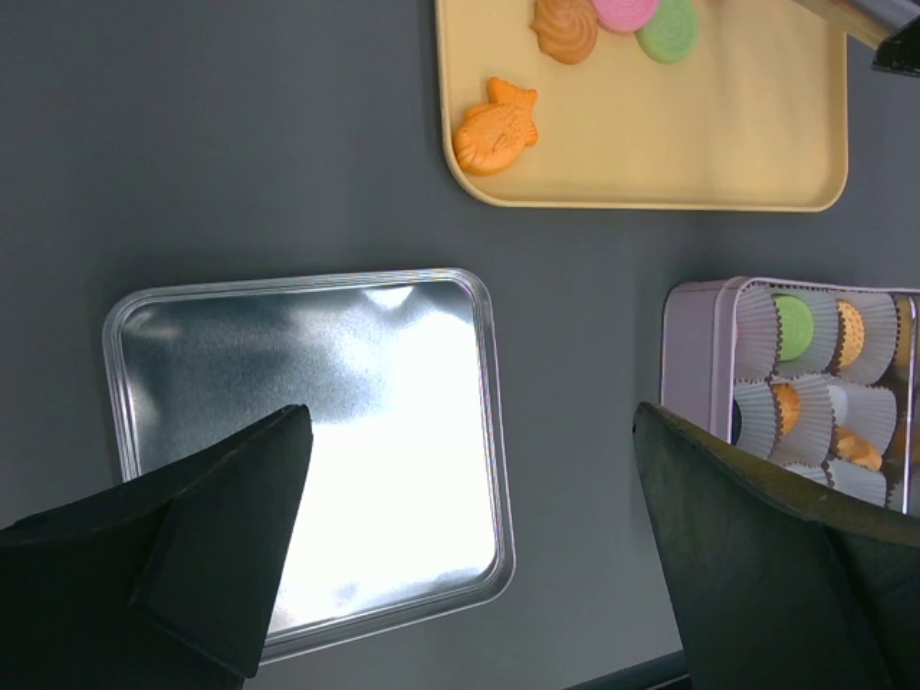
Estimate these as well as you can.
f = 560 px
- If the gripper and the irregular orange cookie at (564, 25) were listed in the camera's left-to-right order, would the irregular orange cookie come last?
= yes
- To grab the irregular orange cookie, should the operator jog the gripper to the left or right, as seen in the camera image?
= right
